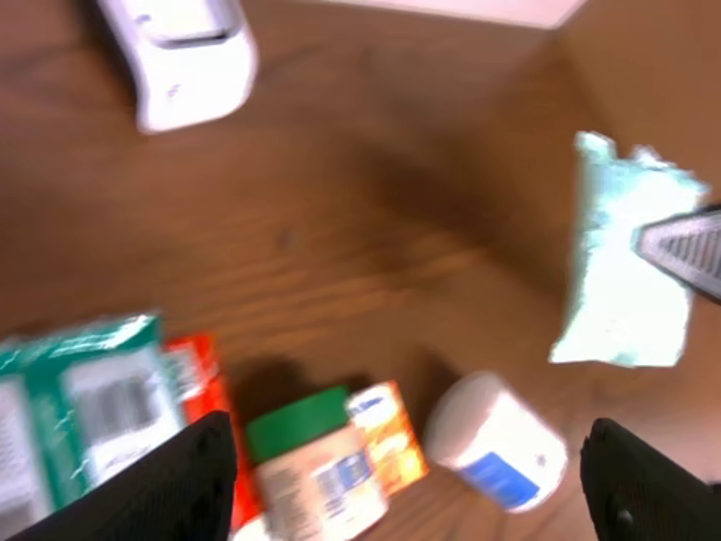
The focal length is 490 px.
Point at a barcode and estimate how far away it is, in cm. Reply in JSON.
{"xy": [114, 406], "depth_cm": 27.0}
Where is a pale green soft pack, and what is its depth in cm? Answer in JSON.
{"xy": [628, 302], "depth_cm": 28.4}
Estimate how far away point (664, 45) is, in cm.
81.4
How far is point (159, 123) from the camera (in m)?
0.363
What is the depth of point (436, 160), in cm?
56.4
